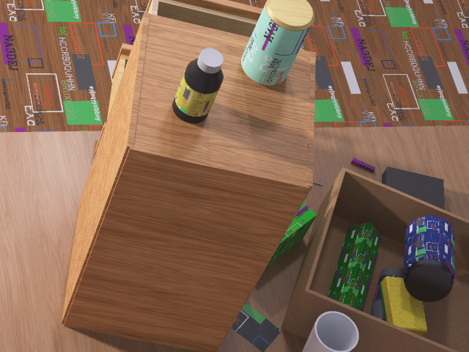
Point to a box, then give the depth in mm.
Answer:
[355, 265], 2200 mm

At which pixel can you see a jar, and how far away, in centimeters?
(429, 259), 212.1 centimeters

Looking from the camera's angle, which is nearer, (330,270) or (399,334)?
(399,334)

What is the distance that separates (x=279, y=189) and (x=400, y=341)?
0.468 m

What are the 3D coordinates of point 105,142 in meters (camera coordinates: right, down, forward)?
(-0.189, -0.049, 1.981)

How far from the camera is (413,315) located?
2.161m

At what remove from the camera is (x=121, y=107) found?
73.31 inches

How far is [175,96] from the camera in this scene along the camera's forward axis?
5.706 ft

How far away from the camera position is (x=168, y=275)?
6.306ft

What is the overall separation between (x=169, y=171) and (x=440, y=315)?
28.44 inches

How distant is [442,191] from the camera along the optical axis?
2380mm

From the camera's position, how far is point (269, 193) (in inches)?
68.93

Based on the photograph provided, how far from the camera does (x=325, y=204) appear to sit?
2261 millimetres

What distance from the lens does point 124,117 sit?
179.7 centimetres

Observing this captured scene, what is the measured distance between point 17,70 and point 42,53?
89 mm

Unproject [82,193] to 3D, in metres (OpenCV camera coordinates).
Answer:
(-0.244, 0.029, 2.169)

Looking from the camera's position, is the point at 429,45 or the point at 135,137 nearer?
the point at 135,137

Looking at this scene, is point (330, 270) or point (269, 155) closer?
point (269, 155)

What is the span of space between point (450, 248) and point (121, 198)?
63.5 centimetres
